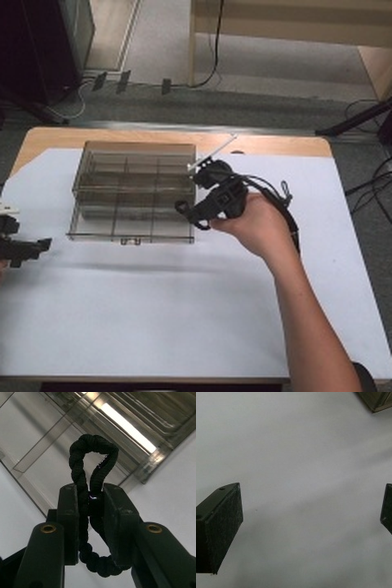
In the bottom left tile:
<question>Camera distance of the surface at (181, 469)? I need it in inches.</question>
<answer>The depth is 8.7 in.</answer>
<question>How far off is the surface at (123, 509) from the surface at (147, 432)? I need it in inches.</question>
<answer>It comes to 7.2 in.</answer>
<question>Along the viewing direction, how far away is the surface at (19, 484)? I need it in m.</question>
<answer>Somewhere near 0.234 m.</answer>
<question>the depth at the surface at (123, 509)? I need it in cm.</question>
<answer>7.7 cm from the camera.</answer>
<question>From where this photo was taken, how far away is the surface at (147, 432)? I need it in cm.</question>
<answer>Maybe 23.5 cm.</answer>
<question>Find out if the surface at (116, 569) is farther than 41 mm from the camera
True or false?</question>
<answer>true</answer>
